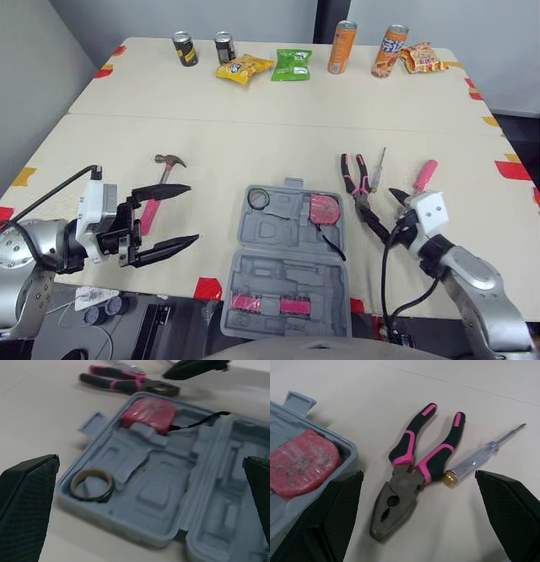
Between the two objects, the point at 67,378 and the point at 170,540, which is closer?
the point at 170,540

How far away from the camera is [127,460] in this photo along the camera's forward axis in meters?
0.283

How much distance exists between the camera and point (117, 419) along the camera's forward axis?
1.073 feet

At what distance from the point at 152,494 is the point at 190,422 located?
0.128 m

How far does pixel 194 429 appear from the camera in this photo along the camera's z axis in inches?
12.96

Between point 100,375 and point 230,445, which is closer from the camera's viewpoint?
point 230,445

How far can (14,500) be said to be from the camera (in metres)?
0.066

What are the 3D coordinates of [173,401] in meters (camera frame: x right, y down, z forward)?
(0.051, -0.079, 0.359)

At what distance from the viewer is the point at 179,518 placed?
23.4 cm

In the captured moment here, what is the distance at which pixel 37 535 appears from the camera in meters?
0.080

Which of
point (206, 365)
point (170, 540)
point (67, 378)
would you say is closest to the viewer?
point (170, 540)

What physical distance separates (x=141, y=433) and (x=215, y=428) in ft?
0.295

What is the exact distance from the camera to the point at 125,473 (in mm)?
270

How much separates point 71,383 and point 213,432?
224mm

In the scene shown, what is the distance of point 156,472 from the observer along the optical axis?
27.6 centimetres

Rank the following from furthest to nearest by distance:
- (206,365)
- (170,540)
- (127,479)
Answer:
(206,365) → (127,479) → (170,540)

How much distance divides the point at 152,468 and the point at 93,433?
0.252 feet

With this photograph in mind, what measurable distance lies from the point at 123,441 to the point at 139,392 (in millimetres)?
100

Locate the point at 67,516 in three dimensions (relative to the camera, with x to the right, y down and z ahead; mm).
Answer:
(-57, 48, 237)

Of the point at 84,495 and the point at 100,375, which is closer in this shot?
the point at 84,495

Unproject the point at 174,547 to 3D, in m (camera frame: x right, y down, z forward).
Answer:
(0.031, 0.068, 0.223)

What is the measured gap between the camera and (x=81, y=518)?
0.237 metres

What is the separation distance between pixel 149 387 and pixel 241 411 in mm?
133
